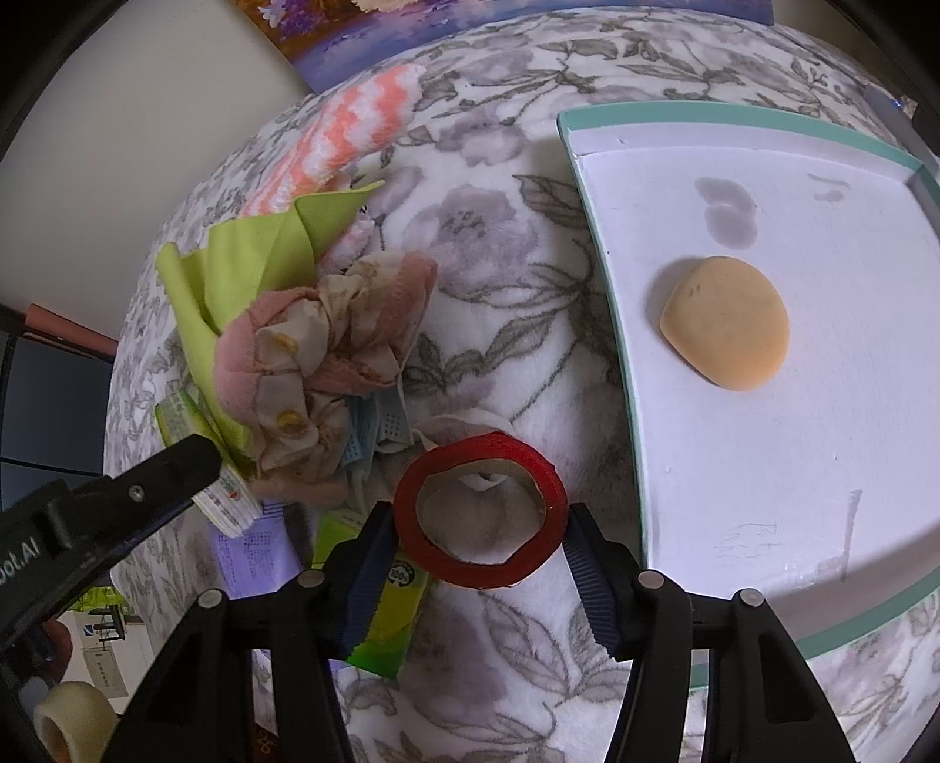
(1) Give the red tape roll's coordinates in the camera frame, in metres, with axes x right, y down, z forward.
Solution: (0.006, 0.011, 0.119)
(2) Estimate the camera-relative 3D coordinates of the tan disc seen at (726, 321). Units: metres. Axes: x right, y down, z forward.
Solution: (0.083, -0.030, 0.096)
